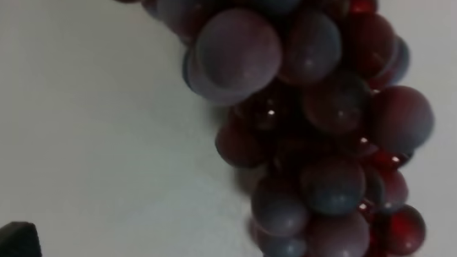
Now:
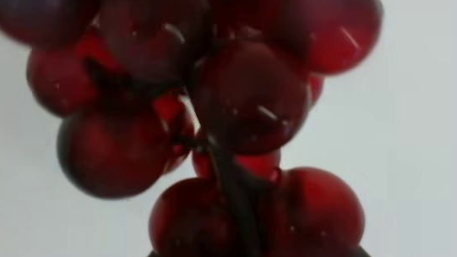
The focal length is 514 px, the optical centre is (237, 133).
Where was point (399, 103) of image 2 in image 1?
out of view
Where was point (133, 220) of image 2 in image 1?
out of view
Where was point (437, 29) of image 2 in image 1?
out of view
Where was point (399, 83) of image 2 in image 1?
out of view
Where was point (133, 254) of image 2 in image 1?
out of view
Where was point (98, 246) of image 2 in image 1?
out of view
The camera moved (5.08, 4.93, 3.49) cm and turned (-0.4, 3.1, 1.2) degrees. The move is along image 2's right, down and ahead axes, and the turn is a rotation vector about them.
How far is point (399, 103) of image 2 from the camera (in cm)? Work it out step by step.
Match in image 1: out of view, so can't triangulate
Depth by eye ≈ 20.8 cm
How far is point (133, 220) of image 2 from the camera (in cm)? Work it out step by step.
Match in image 1: out of view, so can't triangulate
Depth by eye ≈ 20.8 cm
